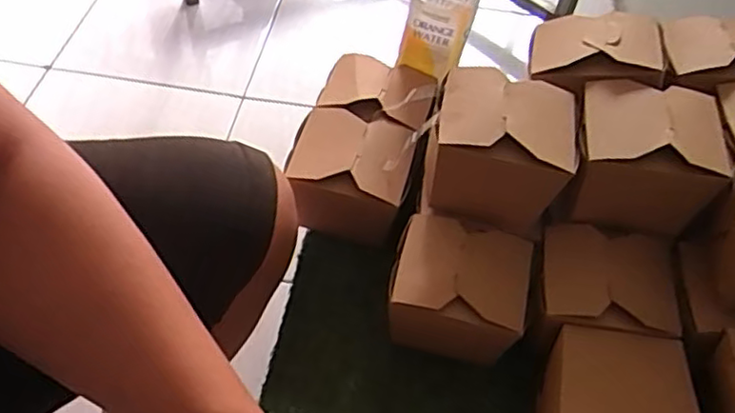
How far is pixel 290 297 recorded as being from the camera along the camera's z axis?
559 millimetres

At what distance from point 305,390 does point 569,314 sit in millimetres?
207

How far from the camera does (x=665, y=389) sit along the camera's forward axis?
448mm

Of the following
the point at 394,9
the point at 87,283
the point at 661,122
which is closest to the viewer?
the point at 87,283

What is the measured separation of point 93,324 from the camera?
0.341 metres

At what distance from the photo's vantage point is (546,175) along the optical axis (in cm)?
45.7

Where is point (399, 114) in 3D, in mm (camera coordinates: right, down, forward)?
(28, -79, 567)

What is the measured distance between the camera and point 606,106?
48.8 centimetres

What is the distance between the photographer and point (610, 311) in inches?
18.93

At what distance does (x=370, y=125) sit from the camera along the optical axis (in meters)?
0.565

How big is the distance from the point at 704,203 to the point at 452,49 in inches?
9.90

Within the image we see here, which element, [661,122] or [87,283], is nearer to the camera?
[87,283]

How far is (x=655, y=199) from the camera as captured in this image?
0.479 m

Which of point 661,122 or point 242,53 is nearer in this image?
point 661,122

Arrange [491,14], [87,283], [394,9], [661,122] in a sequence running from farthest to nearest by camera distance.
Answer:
[394,9], [491,14], [661,122], [87,283]

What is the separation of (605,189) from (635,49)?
110 mm

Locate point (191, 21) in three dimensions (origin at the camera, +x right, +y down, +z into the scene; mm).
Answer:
(-421, -444, 1578)

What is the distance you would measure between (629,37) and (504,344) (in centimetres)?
25.5

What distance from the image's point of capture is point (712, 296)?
0.466 metres

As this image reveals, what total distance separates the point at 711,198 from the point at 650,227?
2.02 inches

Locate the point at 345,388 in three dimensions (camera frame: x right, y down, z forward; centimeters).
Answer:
(-1.7, 14.1, 51.0)

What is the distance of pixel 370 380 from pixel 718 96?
34.6cm

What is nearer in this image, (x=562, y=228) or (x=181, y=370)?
(x=181, y=370)
